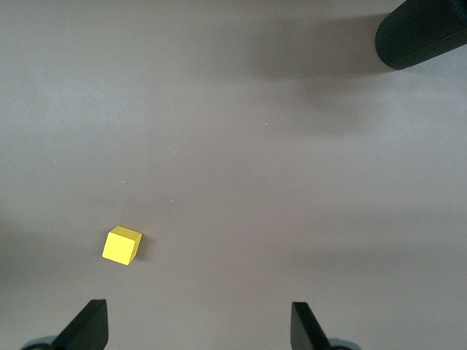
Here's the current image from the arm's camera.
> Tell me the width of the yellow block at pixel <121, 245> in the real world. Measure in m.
0.058 m.
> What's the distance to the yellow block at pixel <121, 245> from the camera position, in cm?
55.4 cm.
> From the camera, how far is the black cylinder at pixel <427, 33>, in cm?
40.7 cm.
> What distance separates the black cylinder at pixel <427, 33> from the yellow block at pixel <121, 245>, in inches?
22.0 in.
